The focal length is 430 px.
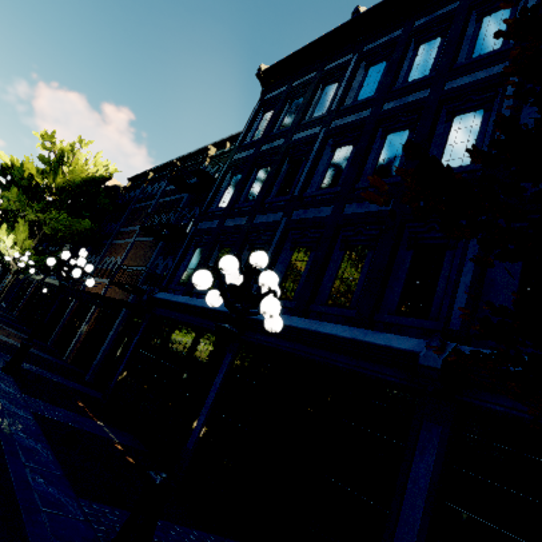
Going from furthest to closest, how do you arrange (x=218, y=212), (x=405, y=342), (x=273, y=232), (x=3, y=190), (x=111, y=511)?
(x=3, y=190) → (x=218, y=212) → (x=273, y=232) → (x=405, y=342) → (x=111, y=511)

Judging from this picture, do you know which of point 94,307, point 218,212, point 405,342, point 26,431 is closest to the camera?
point 405,342

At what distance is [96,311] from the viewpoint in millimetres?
21107

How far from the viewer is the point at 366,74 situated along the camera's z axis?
11.9 metres

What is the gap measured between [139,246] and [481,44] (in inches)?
677

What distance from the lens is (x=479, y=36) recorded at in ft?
30.3

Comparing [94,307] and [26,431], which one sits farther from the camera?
[94,307]

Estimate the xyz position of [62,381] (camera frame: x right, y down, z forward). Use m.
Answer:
(-6.85, 3.51, 14.19)

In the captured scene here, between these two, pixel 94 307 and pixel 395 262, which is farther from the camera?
pixel 94 307

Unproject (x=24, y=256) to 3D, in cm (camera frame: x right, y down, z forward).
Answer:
(-1182, -73, 1983)

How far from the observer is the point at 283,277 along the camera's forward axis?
33.3ft

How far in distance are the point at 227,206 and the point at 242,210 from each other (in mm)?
1068

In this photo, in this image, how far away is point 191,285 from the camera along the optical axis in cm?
1285

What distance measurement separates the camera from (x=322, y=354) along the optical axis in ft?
26.1

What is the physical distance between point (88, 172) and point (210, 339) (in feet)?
54.1

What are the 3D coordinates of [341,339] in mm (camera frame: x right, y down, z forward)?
(1173, 1108, 7610)

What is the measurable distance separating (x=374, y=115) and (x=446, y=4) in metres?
3.59

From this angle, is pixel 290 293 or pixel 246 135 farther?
pixel 246 135

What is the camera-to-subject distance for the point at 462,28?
9.54m

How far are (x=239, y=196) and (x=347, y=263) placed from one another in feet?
19.6

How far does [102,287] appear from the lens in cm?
2242

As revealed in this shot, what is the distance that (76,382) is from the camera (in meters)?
15.6

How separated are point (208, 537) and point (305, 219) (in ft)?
21.1
